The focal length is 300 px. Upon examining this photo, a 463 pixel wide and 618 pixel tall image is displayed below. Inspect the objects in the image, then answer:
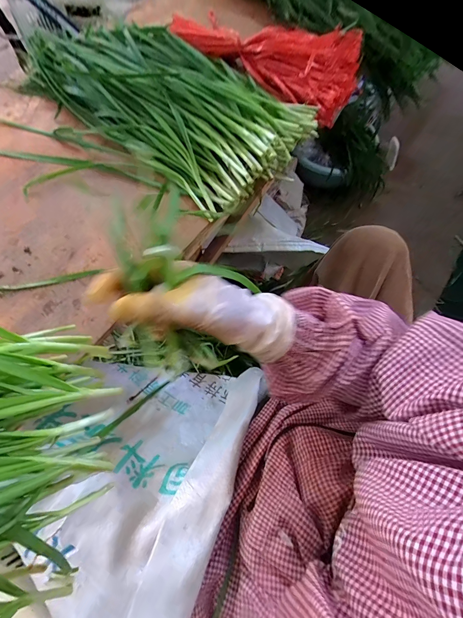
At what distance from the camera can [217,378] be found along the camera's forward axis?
0.541 metres

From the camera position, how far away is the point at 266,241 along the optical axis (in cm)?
55.9

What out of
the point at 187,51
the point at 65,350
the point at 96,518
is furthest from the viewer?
the point at 187,51

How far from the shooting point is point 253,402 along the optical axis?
0.406 metres

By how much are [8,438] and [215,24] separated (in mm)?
720

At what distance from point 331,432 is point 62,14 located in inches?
41.96

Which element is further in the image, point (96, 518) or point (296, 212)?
point (296, 212)

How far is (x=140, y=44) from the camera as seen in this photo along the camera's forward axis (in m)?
0.478

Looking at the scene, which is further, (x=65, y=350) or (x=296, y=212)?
(x=296, y=212)

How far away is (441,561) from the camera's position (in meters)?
0.131

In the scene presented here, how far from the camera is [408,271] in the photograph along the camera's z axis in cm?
40.4

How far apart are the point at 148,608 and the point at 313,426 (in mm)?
237

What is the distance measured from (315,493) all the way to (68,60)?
0.662 m

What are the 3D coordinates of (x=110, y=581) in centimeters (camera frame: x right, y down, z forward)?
(-11.6, 26.2, 28.6)

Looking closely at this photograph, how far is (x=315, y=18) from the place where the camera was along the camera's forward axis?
0.499m

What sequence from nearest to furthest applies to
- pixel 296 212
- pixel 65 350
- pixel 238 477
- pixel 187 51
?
pixel 65 350
pixel 238 477
pixel 187 51
pixel 296 212

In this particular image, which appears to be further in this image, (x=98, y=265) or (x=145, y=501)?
(x=98, y=265)

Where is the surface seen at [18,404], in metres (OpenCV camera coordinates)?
(-0.140, 0.063, 0.196)

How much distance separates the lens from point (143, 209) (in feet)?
1.314

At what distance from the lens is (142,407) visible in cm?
44.6

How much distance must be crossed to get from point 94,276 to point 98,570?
0.313 m

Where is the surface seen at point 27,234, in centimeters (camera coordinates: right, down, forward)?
(-27.0, -9.8, 39.4)

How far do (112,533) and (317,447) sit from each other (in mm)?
237
